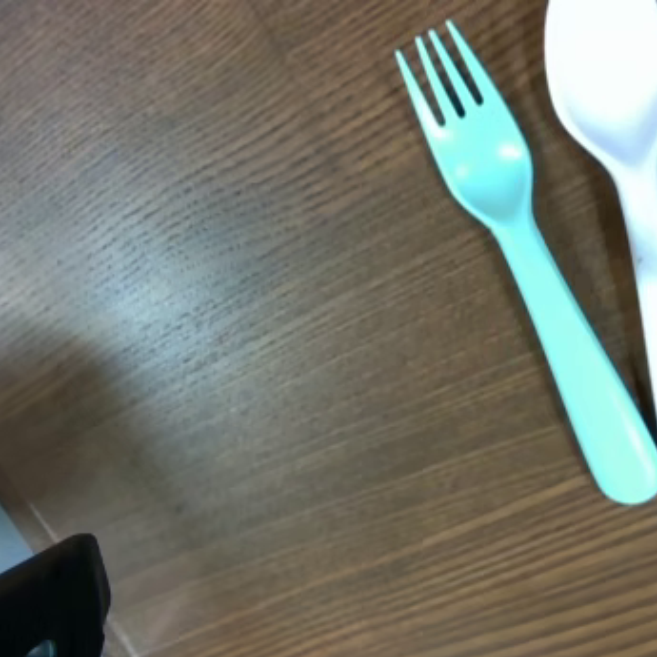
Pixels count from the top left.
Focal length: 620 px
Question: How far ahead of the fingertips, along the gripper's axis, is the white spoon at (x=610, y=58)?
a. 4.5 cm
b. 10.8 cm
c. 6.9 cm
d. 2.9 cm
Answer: b.

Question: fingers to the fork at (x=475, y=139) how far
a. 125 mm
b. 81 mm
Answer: a.

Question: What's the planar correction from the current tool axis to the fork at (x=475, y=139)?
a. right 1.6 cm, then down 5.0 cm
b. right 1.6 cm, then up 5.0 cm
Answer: b.

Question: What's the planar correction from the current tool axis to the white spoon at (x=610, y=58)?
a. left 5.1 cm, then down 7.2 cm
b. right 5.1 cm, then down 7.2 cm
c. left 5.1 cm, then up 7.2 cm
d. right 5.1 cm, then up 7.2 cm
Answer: d.

